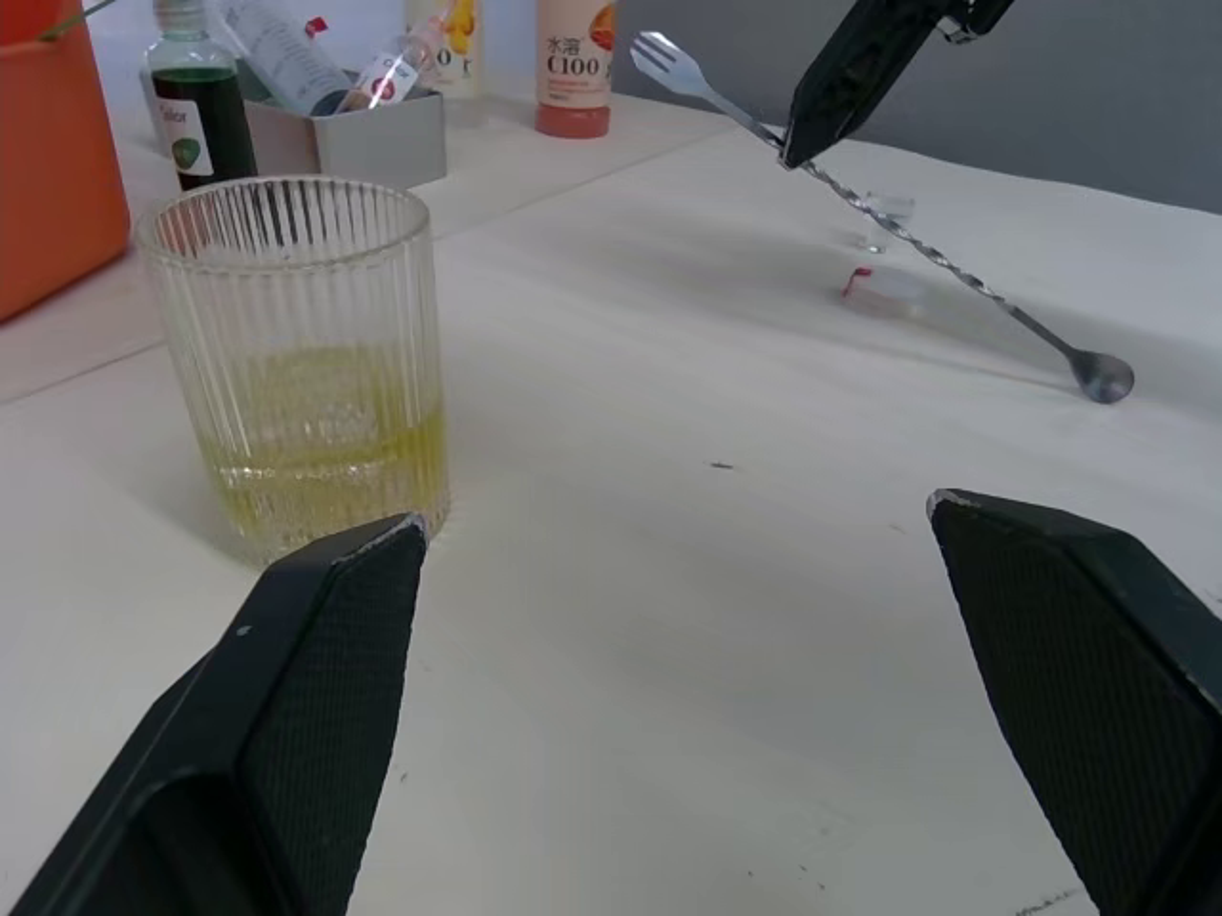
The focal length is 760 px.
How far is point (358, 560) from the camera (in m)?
0.079
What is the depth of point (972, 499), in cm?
9.4
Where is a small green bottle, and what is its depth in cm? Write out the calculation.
Pixel: (193, 71)
Edge pixels: (157, 98), (235, 80)
Apparent size = √((235 - 157)² + (98 - 80)²) = 80 px
True size ≈ 3.6 cm
Distance = focal length × true size / apparent size = 760 × 3.6 / 80 = 34.2 cm
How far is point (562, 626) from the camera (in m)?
0.207
